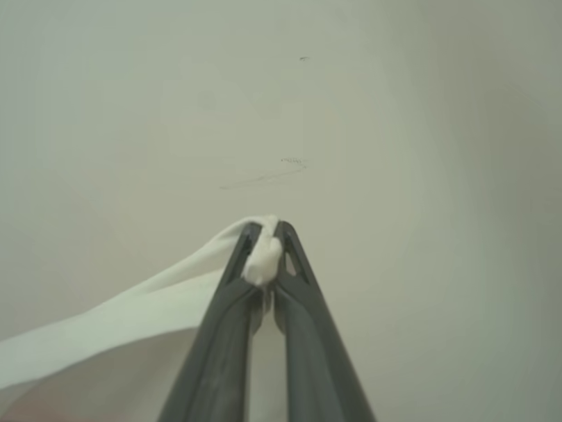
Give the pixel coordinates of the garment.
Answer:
(65,356)

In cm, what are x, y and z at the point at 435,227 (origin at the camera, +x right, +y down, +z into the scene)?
(15.7, 1.7, 34.4)

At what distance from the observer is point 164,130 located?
0.38 metres

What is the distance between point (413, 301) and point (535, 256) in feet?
0.42

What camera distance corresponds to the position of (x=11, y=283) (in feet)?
1.22

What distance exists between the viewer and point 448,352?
326 millimetres

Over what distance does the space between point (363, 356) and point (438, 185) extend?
0.619 ft

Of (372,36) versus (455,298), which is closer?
(455,298)

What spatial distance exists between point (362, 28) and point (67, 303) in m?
0.44

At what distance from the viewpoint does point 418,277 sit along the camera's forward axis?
340 millimetres

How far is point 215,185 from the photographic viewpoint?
0.37 m

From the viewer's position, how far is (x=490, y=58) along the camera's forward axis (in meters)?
0.37

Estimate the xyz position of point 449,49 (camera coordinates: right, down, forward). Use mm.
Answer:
(184, -176, 373)

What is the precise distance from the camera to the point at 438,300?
0.34 m

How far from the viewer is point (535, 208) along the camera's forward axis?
13.26 inches

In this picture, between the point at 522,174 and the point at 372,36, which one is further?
the point at 372,36

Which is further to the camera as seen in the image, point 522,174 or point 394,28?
point 394,28

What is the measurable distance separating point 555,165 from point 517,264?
0.356 ft
